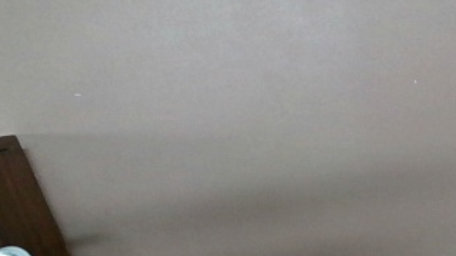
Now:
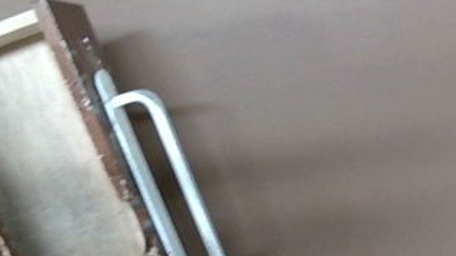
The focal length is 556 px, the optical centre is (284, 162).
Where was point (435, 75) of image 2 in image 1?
[411, 171]
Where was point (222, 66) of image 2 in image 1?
[200, 168]
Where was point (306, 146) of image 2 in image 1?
[286, 244]
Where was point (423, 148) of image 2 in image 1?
[403, 242]
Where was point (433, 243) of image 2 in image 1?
out of view
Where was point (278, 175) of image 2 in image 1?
out of view
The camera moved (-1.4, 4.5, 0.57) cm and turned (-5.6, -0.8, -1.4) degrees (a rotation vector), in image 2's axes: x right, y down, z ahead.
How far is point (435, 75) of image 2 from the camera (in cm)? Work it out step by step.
In image 1: (411, 171)
Lens distortion: small
Without the rotation = (411, 171) rotated by (5.6, 0.8, 1.4) degrees = (420, 120)
Disparity in y = 120 - 75 = 45 px
Pixels from centre = 120 - 162 = -42 px
Depth = (focal length · move down - pixels from centre · move ahead) / disparity = (556 · 4.5 - (-42) · 0.57) / 45 = (2502 - (-23.94)) / 45 = 2525.94 / 45 = 56.1 cm
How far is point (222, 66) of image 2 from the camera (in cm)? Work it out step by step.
In image 1: (200, 168)
Lens distortion: small
Without the rotation = (200, 168) rotated by (5.6, 0.8, 1.4) degrees = (208, 112)
Disparity in y = 112 - 66 = 46 px
Pixels from centre = 112 - 162 = -50 px
Depth = (focal length · move down - pixels from centre · move ahead) / disparity = (556 · 4.5 - (-50) · 0.57) / 46 = (2502 - (-28.5)) / 46 = 2530.5 / 46 = 55.0 cm
